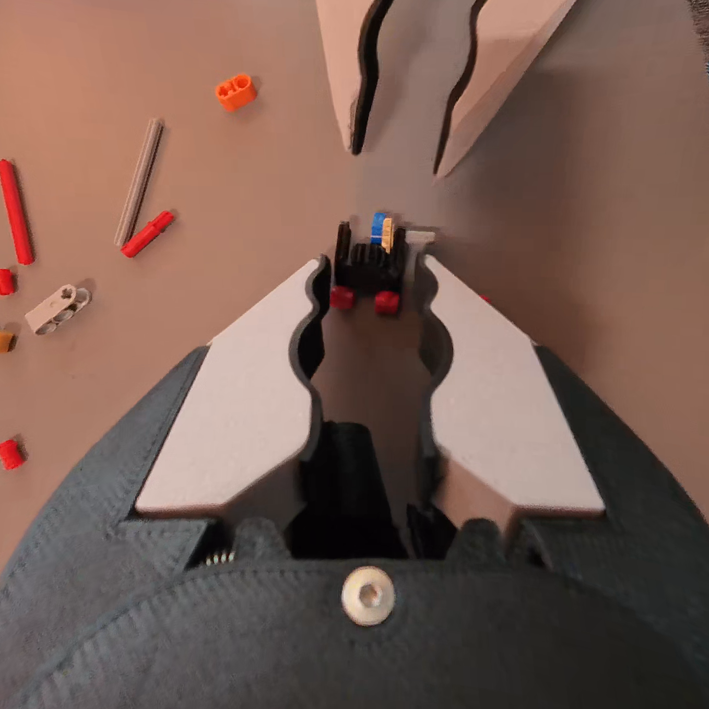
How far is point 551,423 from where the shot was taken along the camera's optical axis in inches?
2.99

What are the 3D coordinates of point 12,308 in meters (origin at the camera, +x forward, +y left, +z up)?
(0.172, 0.135, 0.020)

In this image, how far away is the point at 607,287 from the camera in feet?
0.476

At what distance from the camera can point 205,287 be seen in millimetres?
164

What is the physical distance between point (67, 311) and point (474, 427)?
0.533 ft

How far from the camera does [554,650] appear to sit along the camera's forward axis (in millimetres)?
48

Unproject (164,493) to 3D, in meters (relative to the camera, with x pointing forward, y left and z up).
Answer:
(0.069, 0.029, -0.020)

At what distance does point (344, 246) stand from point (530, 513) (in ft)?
0.366

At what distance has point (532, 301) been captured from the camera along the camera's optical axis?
5.83 inches

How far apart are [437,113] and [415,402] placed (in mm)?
114

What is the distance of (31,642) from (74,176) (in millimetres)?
179

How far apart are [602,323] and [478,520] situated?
0.114m

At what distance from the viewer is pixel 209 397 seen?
84 millimetres

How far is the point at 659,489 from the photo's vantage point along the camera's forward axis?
6.6 cm

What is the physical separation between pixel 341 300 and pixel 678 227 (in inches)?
4.93

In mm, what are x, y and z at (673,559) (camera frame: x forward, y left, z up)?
(58, -43, -27)

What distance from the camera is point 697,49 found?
0.474 ft

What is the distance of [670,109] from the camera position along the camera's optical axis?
0.476 ft
